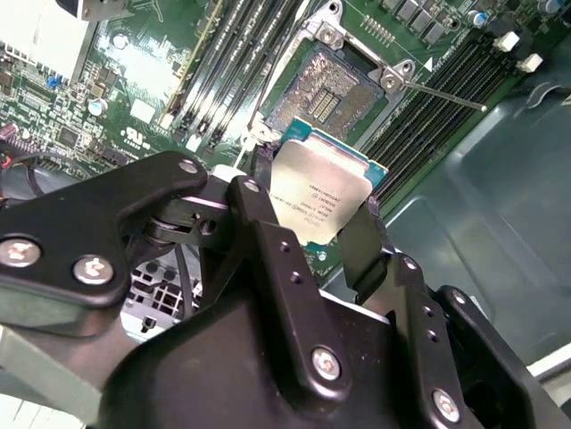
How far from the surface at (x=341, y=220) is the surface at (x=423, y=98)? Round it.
Somewhere around 11 cm.

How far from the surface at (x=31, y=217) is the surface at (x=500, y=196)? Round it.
Somewhere around 21 cm.

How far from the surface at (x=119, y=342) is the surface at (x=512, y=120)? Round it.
Somewhere around 24 cm.

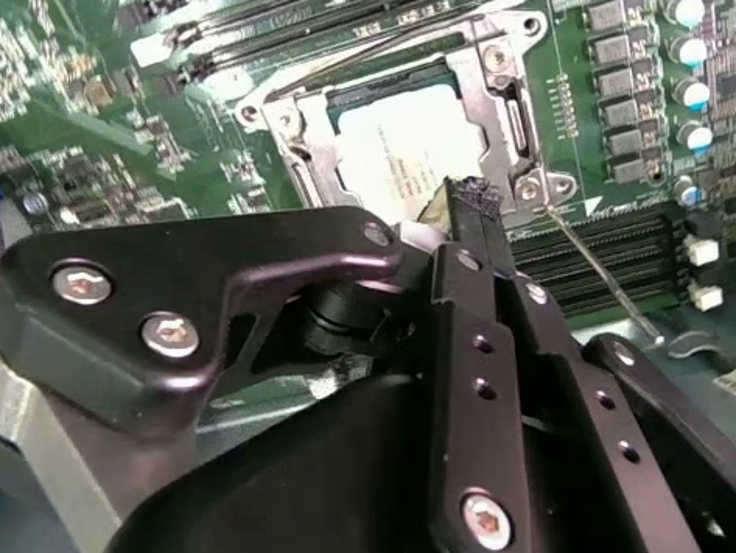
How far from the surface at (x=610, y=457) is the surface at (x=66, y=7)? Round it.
Somewhere around 20 cm.

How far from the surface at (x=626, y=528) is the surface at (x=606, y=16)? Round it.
Somewhere around 15 cm.

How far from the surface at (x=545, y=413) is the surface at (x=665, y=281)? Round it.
Somewhere around 15 cm.

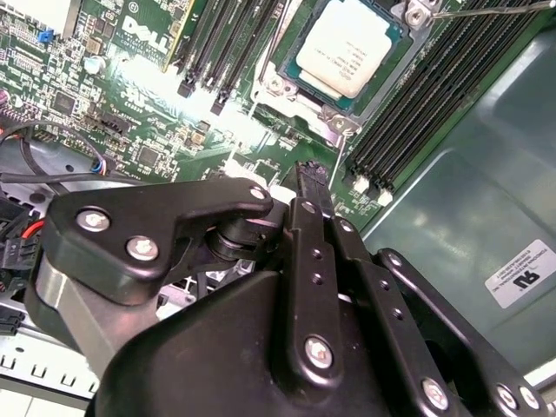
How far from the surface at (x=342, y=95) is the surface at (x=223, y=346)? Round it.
Somewhere around 18 cm.

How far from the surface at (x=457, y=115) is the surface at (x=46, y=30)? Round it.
Somewhere around 25 cm.

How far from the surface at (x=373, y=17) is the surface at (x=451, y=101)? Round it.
Somewhere around 7 cm.

